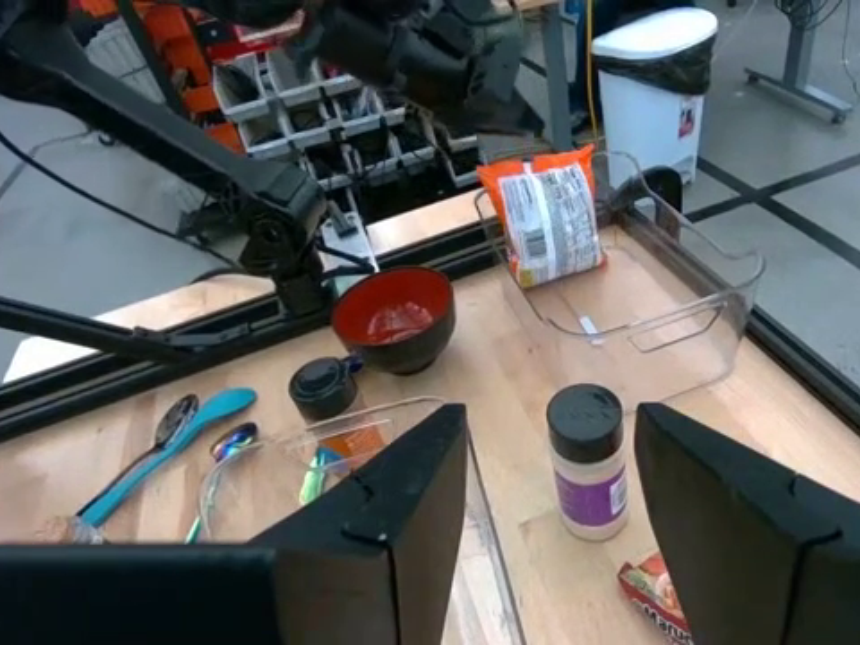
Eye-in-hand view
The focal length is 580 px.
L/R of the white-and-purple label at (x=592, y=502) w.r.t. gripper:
right
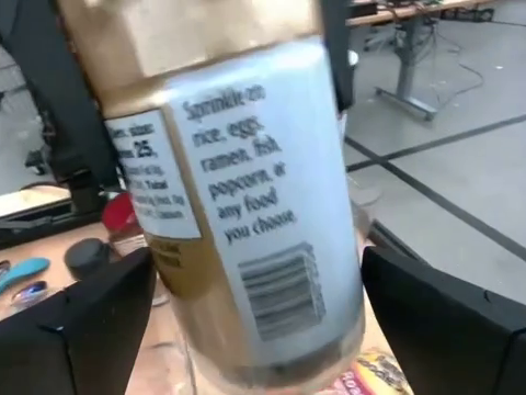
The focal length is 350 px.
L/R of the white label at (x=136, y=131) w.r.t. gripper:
left
